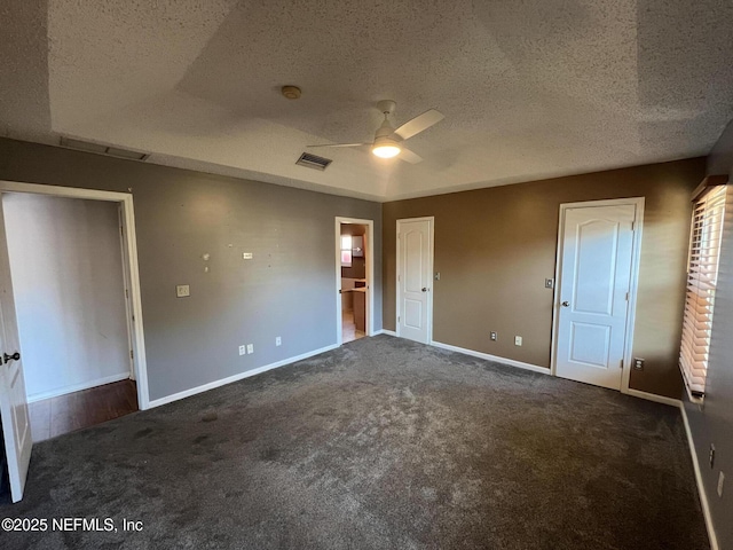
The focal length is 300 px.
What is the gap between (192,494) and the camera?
2039 mm

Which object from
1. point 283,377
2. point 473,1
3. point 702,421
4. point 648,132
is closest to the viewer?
point 473,1

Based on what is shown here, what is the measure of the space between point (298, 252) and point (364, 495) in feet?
10.5

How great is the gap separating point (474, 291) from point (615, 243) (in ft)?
5.80

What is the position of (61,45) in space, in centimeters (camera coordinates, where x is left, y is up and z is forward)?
(166, 125, 164)

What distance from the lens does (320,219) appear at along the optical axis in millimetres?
4703

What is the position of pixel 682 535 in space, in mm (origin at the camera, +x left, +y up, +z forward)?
(-1815, -1499, 1734)

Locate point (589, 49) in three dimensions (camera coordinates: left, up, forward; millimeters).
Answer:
(-1272, 1285, 1722)

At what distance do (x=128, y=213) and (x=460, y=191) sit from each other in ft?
13.8

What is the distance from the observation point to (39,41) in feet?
5.21

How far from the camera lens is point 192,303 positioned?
3.45m

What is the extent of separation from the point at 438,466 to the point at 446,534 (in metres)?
0.56

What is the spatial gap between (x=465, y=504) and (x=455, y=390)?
1661mm

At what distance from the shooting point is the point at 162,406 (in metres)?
3.20

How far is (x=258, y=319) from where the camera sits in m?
4.05

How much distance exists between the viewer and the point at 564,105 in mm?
2391

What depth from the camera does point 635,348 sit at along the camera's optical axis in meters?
3.35

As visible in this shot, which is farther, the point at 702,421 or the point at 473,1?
the point at 702,421

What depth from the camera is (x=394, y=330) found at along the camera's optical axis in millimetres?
5734

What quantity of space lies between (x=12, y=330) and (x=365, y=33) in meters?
3.26

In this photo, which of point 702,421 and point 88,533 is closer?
point 88,533

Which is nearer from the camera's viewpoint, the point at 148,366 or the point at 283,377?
the point at 148,366

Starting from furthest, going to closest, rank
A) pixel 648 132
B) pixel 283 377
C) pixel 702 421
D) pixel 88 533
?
pixel 283 377, pixel 648 132, pixel 702 421, pixel 88 533
